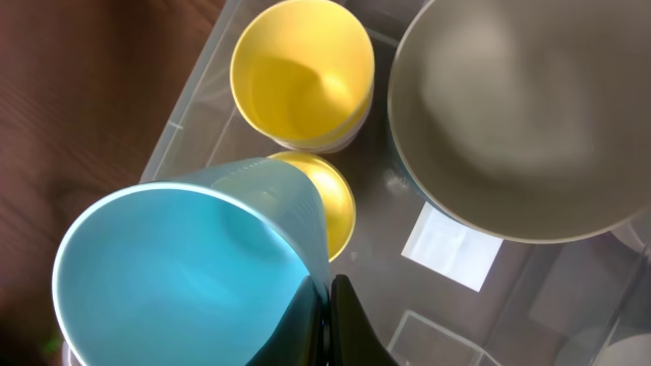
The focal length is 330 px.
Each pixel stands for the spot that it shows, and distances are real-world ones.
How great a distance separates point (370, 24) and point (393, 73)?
4.86 inches

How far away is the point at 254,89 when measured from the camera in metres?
0.20

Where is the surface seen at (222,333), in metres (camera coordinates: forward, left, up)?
(0.131, 0.040, -0.061)

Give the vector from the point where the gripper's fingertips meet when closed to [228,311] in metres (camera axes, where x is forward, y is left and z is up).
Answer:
(0.045, 0.040, -0.021)

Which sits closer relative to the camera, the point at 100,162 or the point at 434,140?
the point at 434,140

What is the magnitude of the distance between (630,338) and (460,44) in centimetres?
27.2

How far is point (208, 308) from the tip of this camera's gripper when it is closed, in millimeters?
66

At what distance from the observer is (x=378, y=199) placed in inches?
11.53

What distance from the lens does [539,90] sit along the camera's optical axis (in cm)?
24.7

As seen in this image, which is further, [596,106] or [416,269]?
[416,269]

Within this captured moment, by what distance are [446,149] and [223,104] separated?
0.678ft

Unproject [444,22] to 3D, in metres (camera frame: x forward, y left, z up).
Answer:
(0.219, -0.081, 0.106)

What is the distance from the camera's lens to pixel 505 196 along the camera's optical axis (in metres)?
0.24

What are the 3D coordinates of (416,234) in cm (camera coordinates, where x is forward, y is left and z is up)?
(28.7, -8.2, -4.6)

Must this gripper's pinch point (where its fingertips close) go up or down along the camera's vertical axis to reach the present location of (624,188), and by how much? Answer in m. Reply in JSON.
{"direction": "up", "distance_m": 0.031}

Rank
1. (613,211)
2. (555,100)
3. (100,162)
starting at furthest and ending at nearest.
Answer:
(100,162) → (555,100) → (613,211)

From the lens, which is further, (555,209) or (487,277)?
(487,277)

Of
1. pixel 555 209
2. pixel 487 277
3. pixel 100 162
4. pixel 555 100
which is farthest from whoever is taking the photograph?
pixel 100 162

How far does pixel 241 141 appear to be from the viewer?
0.31 m

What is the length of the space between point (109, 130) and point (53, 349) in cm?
22.6

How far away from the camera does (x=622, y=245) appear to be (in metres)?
0.27

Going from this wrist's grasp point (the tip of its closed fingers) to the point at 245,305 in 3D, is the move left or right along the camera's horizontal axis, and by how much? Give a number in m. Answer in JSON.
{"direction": "left", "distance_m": 0.034}

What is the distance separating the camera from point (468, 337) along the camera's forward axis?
27.9 centimetres

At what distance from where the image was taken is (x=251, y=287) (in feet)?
0.51

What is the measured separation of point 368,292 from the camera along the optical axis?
291 mm

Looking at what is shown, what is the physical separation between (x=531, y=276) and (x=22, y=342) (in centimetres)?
48.9

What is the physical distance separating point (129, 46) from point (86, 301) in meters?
0.31
